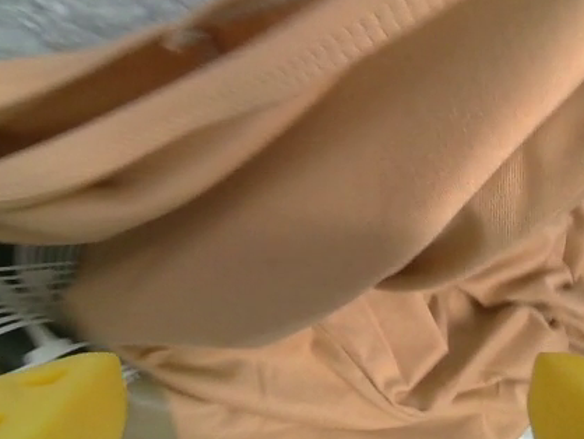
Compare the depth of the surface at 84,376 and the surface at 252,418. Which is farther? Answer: the surface at 252,418
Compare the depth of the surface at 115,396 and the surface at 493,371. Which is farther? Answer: the surface at 493,371
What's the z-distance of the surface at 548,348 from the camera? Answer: 27.5 cm
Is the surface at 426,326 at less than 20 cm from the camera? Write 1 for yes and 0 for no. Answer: 0
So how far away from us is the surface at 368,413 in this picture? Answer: 24.8 cm
